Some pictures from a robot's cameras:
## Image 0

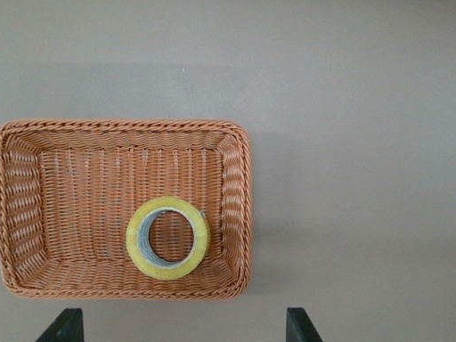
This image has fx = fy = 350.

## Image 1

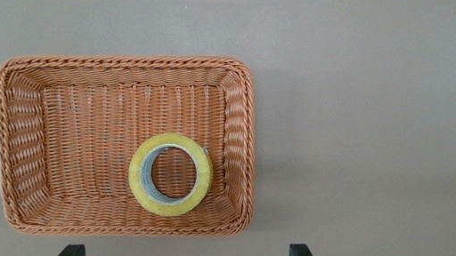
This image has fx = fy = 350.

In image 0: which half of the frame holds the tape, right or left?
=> Left
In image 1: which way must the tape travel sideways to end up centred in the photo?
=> Right
